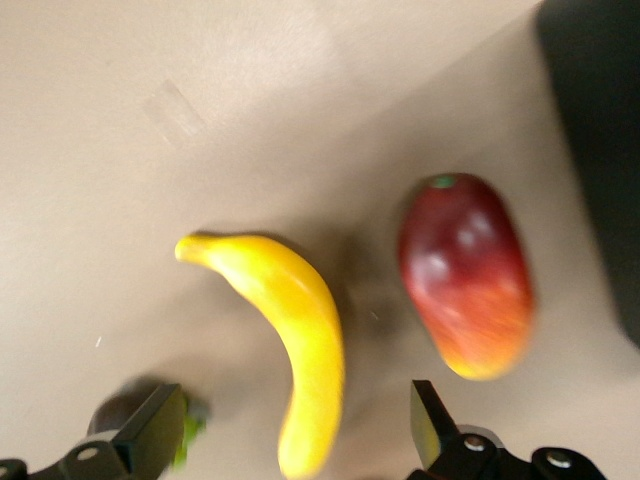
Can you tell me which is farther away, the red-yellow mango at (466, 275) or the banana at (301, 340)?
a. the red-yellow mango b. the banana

b. the banana

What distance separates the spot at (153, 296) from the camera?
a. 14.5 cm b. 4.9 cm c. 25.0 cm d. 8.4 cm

c. 25.0 cm

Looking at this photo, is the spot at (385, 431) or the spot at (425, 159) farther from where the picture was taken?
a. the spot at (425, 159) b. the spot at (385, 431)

b. the spot at (385, 431)

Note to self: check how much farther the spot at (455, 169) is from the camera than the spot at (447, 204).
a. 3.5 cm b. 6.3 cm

a. 3.5 cm

